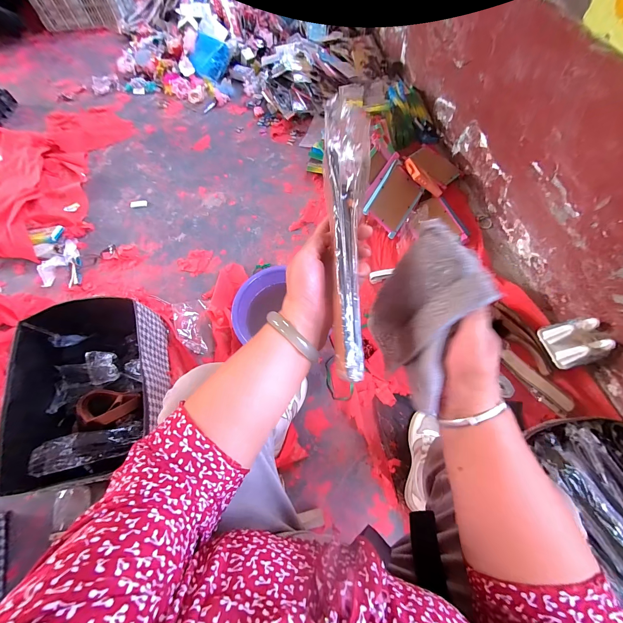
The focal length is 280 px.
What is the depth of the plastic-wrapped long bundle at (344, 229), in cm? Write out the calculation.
Edges: (347, 86), (346, 381)
Actual span ≈ 30.3 cm
Span in pixels = √((347 - 346)² + (381 - 86)²) = 295 px
Distance = focal length × actual span / span in pixels = 280 × 30.3 / 295 = 28.8 cm
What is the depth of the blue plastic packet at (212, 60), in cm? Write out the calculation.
Edges: (217, 38), (202, 78)
Actual span ≈ 20.8 cm
Span in pixels = √((217 - 202)² + (78 - 38)²) = 43 px
Distance = focal length × actual span / span in pixels = 280 × 20.8 / 43 = 135.4 cm
